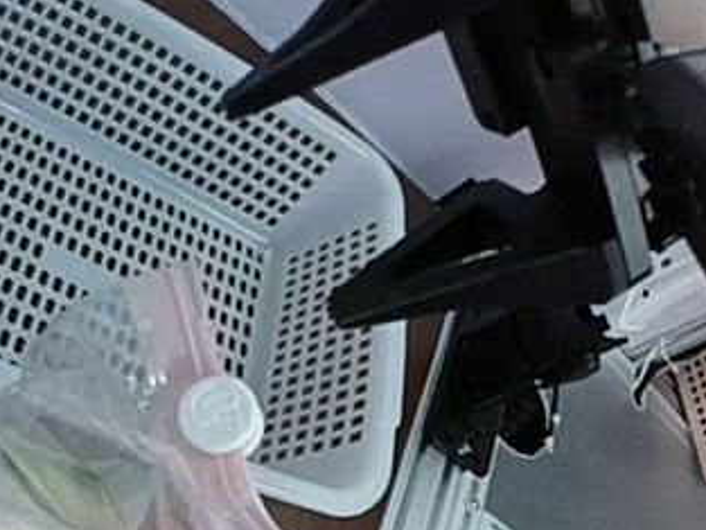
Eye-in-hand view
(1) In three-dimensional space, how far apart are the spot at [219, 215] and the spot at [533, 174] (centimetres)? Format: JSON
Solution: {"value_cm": 36.7}
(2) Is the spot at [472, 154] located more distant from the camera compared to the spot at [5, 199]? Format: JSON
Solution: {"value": true}
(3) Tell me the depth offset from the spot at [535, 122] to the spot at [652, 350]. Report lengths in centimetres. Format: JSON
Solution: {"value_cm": 63.7}
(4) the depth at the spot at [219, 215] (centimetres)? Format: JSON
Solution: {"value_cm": 54.1}
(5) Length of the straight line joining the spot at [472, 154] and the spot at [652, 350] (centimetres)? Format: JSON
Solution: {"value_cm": 32.6}
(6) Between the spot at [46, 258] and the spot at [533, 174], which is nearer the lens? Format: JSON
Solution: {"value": "spot at [46, 258]"}
